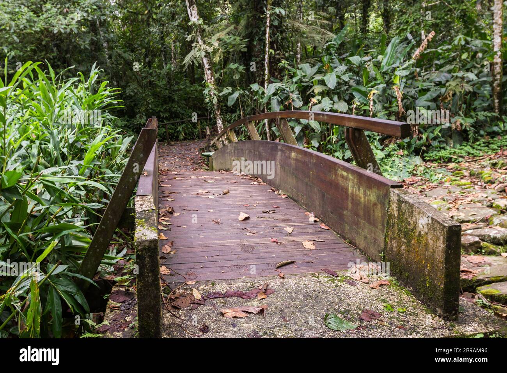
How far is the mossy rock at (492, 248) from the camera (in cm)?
381.4
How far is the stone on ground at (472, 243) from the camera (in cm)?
383.4
